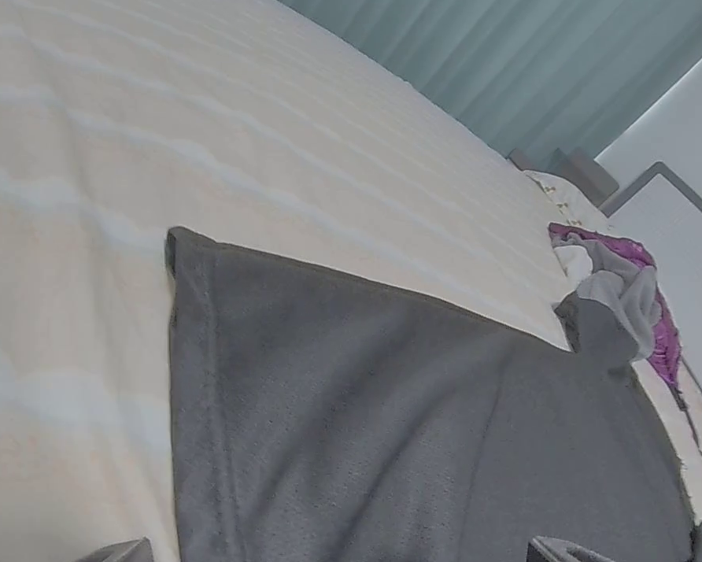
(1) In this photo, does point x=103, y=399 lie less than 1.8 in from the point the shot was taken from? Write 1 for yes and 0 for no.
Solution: 0
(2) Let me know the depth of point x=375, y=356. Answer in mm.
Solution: 185 mm
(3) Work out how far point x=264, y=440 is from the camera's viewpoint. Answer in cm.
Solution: 12.3 cm
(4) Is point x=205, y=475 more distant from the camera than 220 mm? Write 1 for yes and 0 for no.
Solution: 0
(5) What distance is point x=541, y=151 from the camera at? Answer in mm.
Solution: 1861 mm
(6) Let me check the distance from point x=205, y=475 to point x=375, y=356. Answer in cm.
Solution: 9.9 cm
